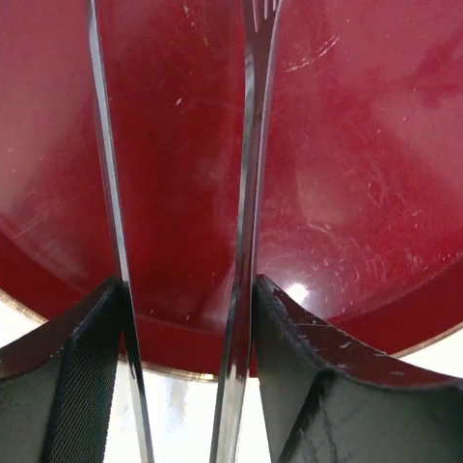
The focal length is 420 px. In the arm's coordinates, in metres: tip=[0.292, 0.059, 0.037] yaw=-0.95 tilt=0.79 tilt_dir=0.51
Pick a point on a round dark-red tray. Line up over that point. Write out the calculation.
Round dark-red tray: at (398, 145)
Spot straight below the gripper: (181, 276)
Offset right in the picture ≈ 0.089 m
Offset up in the picture ≈ 0.053 m
Picture right, in the arm's axes = (cos(yaw), sin(yaw)) = (cos(-0.95), sin(-0.95)) = (0.582, -0.813)
Picture up, in the arm's axes = (-sin(yaw), cos(yaw)) = (0.813, 0.582)
Move = offset right × picture right + offset up × picture up = 0.089 × (0.582, -0.813) + 0.053 × (0.813, 0.582) = (0.095, -0.042) m
Goal = tip + move = (0.292, 0.059) + (0.095, -0.042) = (0.387, 0.017) m
Distance to move = √(0.095² + (-0.042)²) = 0.104 m
Already lined up (within 0.02 m)? 0.104 ≥ 0.02, so no
